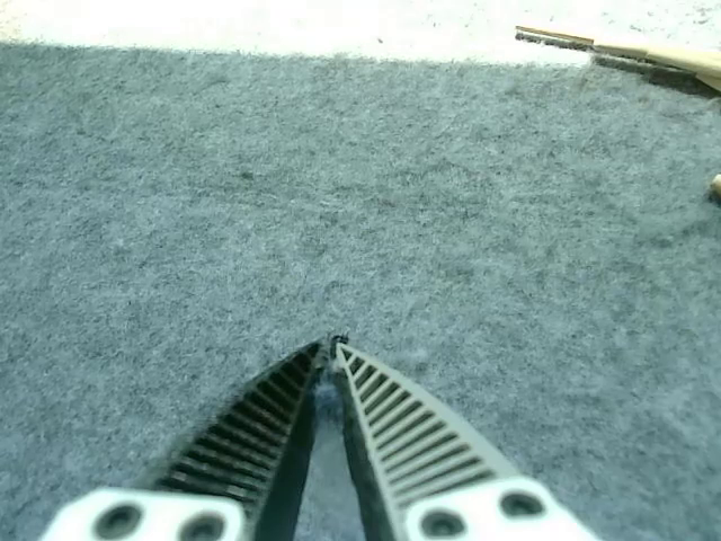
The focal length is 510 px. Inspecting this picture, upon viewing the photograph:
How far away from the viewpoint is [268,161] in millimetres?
227

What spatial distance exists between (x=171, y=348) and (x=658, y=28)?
0.794 feet

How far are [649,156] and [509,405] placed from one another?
0.359ft

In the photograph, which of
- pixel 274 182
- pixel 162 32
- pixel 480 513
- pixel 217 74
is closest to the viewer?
pixel 480 513

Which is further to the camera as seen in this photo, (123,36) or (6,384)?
(123,36)

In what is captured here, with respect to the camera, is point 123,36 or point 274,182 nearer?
point 274,182

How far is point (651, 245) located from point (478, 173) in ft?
0.220

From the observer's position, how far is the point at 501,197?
196 mm

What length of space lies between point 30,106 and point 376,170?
202 mm

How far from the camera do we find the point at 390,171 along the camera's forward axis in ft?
0.692

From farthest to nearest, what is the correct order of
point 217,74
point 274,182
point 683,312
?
point 217,74 → point 274,182 → point 683,312

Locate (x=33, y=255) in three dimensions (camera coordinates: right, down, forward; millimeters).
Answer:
(-146, -7, 228)

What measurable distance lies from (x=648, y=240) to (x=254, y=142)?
16.6 centimetres

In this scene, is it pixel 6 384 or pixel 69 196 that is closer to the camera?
pixel 6 384

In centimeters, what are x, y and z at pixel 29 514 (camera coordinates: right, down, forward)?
(-11.5, 8.5, 17.6)

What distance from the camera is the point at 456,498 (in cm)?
7.5

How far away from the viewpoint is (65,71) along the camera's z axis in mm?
285

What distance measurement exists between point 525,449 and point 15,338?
20.1cm

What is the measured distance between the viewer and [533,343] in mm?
169

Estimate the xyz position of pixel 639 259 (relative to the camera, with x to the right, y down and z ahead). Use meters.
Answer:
(0.096, -0.004, 0.175)

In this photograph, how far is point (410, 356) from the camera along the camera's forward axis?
17.5 cm

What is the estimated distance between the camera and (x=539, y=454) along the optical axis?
0.155 metres

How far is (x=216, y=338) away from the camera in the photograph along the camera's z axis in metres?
0.193
